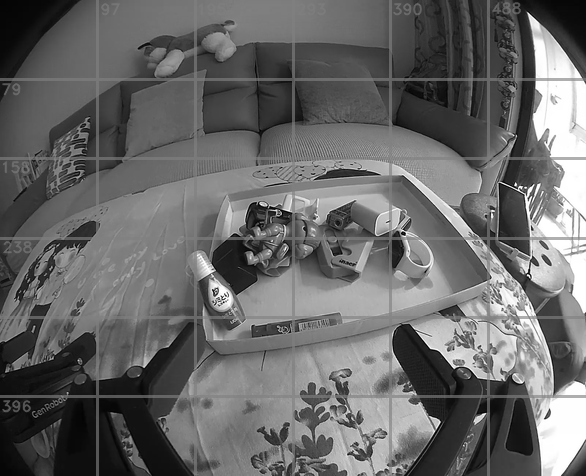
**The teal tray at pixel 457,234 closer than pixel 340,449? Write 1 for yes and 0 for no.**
0

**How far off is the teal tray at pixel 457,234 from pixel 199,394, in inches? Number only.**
12.9

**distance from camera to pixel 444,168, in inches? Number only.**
22.7

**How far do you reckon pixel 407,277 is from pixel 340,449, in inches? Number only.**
7.2

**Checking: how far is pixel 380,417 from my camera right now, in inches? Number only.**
5.1

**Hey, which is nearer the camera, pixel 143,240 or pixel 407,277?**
pixel 407,277

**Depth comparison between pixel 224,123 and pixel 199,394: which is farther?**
pixel 224,123

